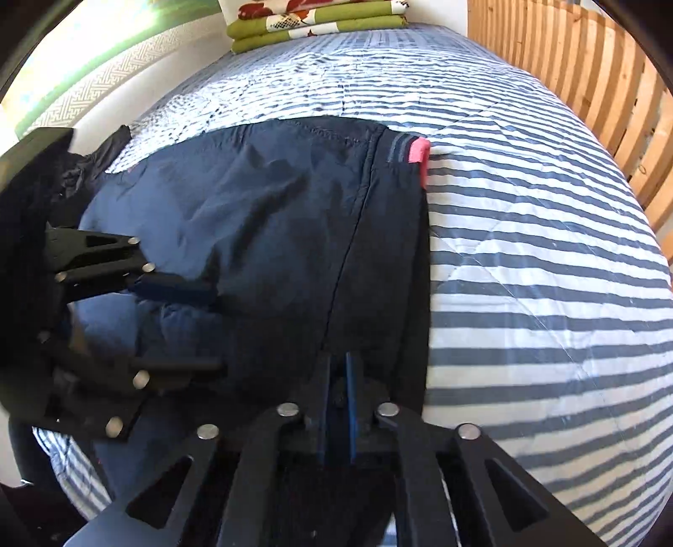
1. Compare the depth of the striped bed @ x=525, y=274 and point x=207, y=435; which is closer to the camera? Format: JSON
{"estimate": "point x=207, y=435"}
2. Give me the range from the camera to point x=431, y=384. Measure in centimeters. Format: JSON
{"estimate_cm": 13}
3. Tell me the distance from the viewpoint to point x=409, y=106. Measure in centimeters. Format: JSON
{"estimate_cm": 25}
